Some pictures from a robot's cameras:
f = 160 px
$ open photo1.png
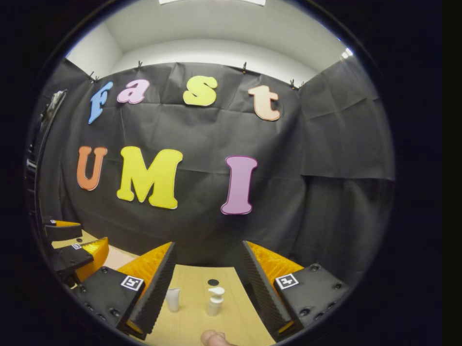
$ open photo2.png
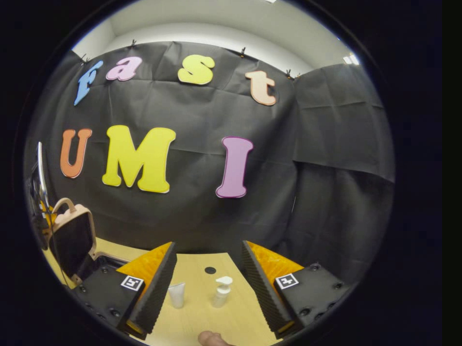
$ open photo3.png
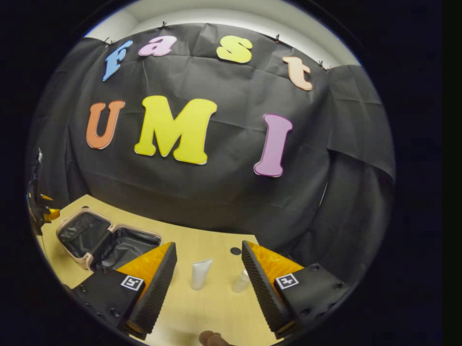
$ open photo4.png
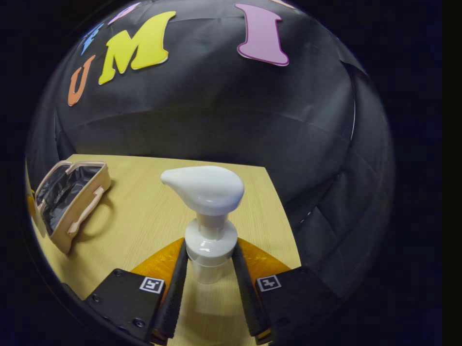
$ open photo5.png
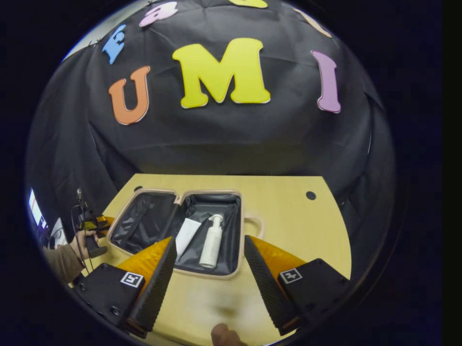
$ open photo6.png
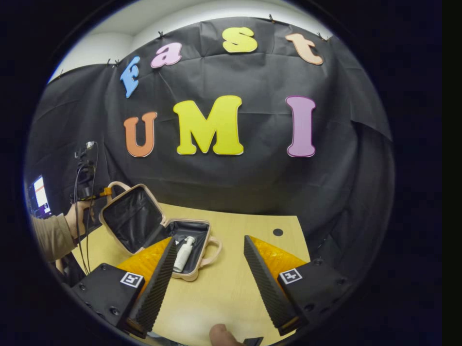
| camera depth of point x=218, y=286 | 41.3 centimeters |
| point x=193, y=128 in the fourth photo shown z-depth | 53.8 centimeters |
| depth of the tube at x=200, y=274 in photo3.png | 34.1 centimeters |
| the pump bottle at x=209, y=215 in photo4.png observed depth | 8.6 centimeters |
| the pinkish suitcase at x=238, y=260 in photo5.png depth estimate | 35.4 centimeters |
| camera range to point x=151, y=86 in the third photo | 60.1 centimeters |
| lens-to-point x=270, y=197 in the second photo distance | 87.8 centimeters |
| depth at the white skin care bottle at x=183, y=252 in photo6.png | 49.6 centimeters |
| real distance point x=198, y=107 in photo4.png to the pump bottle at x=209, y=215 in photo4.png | 50.4 centimeters |
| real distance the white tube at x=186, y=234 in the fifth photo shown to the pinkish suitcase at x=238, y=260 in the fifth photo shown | 18.3 centimeters |
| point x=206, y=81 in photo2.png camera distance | 70.3 centimeters |
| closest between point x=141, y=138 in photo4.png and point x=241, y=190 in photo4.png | Point x=241, y=190 in photo4.png |
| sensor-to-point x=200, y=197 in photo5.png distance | 57.7 centimeters |
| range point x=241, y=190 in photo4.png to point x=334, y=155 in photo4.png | 71.7 centimeters |
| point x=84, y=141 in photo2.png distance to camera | 48.7 centimeters |
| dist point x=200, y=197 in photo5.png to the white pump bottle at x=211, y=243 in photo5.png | 22.2 centimeters |
